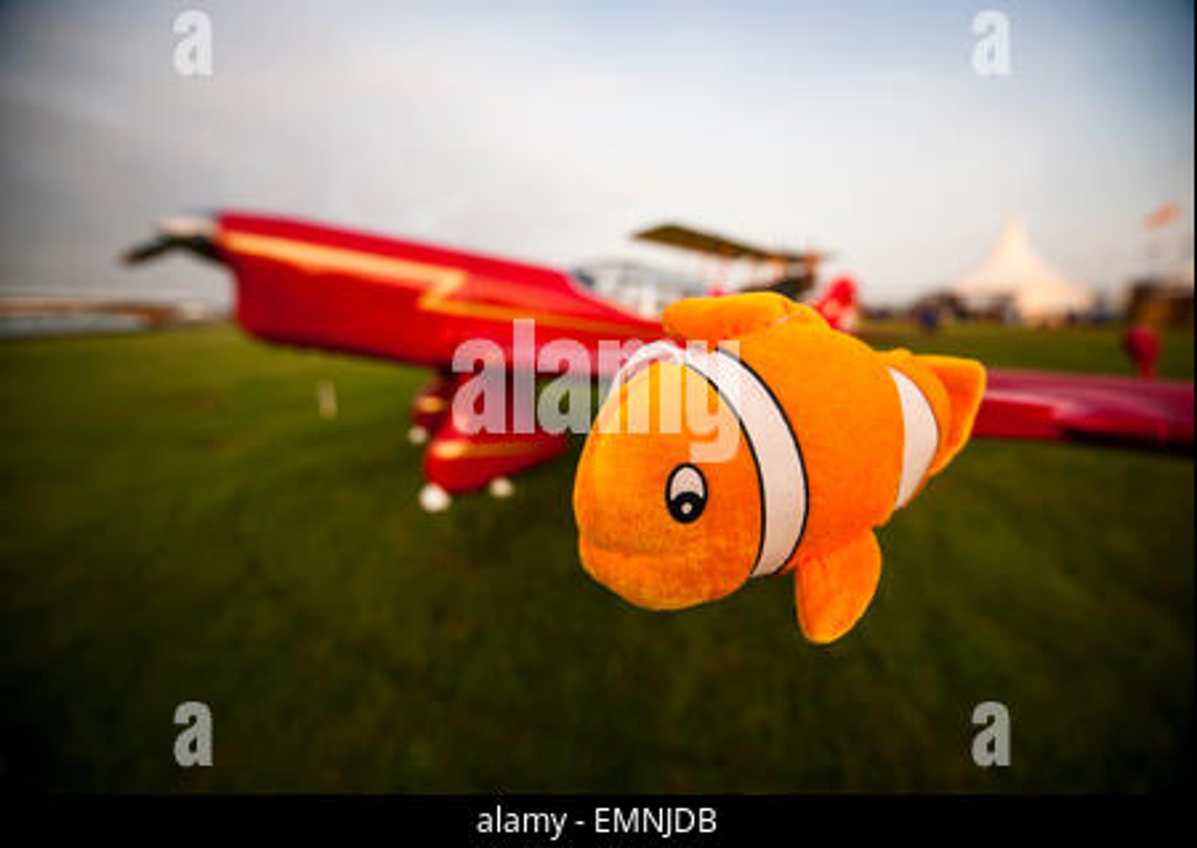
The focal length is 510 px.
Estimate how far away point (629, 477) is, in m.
0.227
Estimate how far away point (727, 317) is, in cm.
26.5
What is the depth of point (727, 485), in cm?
22.9
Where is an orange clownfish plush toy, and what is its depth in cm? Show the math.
Position in the image: (772, 458)
Edge pixels: (581, 517), (980, 384)
Apparent span = sqrt((980 - 581)^2 + (517 - 384)^2) = 421 px
Physical span: about 20.0 cm
Depth = focal length * physical span / apparent span = 510 * 20.0 / 421 = 24.2 cm
